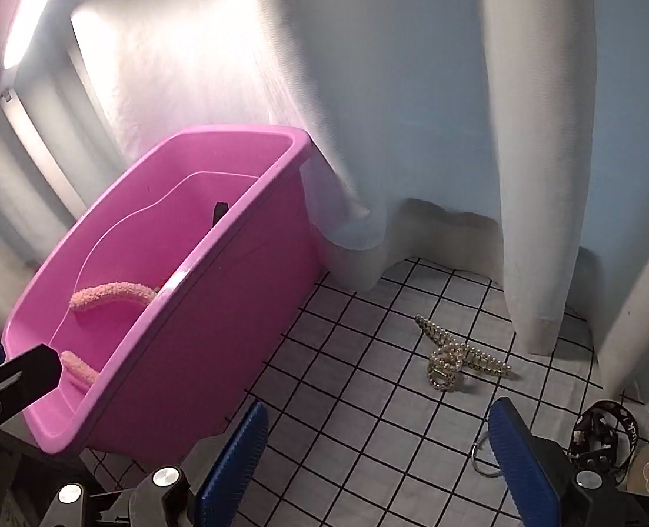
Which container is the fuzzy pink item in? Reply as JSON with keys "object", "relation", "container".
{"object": "fuzzy pink item", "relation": "in", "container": "pink tub"}
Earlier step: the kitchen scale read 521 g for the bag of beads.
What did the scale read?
521 g
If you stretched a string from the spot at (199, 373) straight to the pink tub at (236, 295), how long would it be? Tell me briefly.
Around 7.7 cm, point to point.
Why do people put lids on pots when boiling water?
To trap heat and boil faster
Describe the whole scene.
A large pink tub with a fuzzy pink item inside sits tilted on a white surface with a black grid pattern. A beaded piece, a thin silver ring and some black items lie to its right, with pale curtains hanging behind. Blue-padded gripper fingers reach in from the bottom of the view.
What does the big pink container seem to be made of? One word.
Plastic
